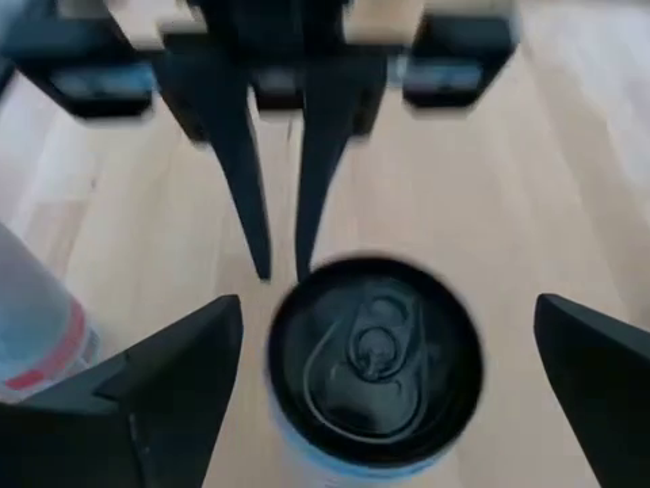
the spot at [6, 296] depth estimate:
17.3 cm
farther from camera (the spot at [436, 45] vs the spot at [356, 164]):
the spot at [356, 164]
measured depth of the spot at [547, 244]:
32.2 cm
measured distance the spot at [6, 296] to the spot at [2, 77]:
29.4 cm
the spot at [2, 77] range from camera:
37.4 cm
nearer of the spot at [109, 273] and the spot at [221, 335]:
the spot at [221, 335]
